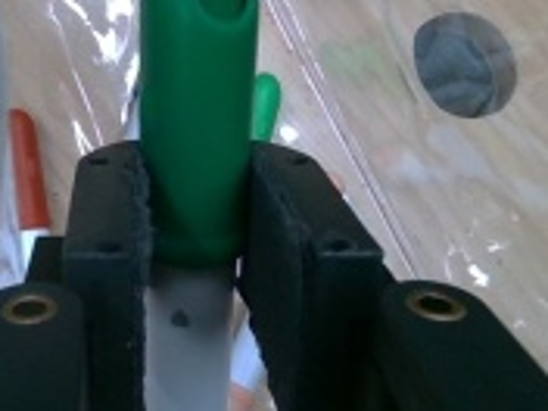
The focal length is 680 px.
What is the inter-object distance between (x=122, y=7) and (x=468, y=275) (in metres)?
0.180

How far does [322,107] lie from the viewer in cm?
29.3

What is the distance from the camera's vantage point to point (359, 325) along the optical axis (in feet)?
0.252

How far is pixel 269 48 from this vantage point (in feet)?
0.950

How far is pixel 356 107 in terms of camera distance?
0.978ft

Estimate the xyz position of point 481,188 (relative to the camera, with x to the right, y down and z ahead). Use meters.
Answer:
(0.085, -0.008, 0.310)

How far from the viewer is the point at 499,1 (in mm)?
331

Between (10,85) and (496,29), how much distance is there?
0.716 ft

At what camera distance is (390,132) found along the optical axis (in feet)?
0.988

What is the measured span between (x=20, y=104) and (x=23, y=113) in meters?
0.012

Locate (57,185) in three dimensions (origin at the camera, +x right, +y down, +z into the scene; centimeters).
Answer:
(-8.3, -0.7, 25.2)

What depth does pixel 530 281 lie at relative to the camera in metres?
0.309

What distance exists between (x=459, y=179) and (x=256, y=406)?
0.421 feet

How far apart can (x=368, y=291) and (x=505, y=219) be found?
25.0cm

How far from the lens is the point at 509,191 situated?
314mm

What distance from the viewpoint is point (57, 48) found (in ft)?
0.854

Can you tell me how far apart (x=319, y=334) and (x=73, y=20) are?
0.226 meters

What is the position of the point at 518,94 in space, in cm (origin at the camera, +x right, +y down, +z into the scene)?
(10.6, -5.0, 32.4)
